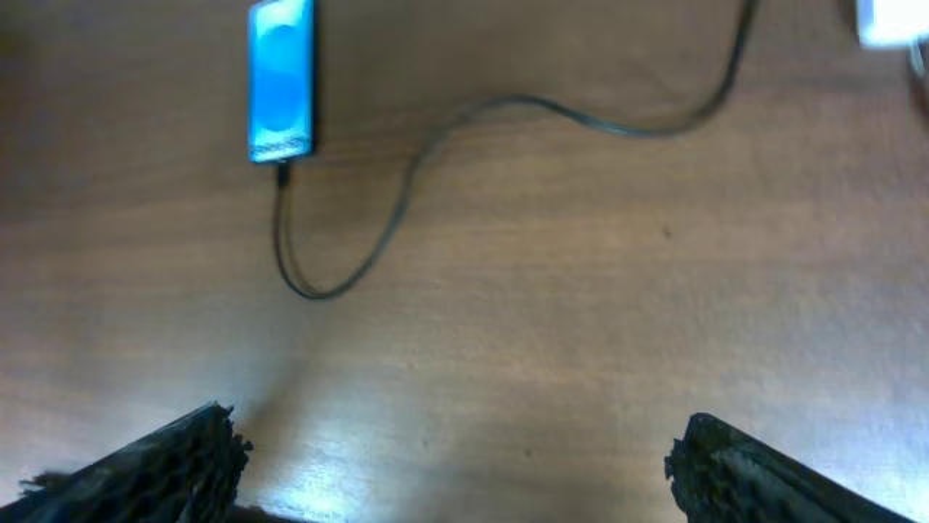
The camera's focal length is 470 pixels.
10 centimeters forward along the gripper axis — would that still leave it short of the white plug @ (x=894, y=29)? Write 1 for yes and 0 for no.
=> 1
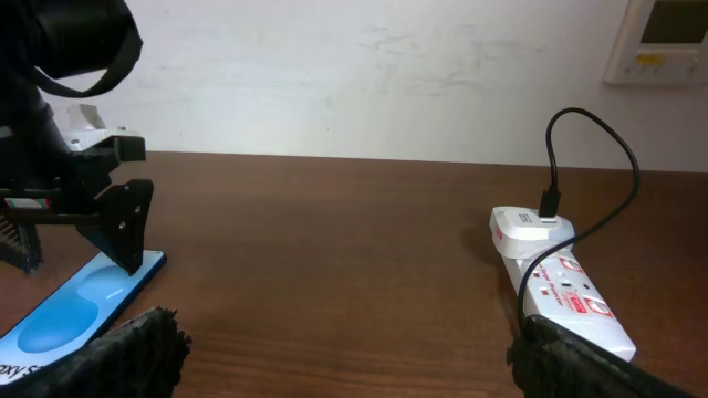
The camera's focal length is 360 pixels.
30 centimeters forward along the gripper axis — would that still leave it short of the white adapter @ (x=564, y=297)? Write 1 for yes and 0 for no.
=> 0
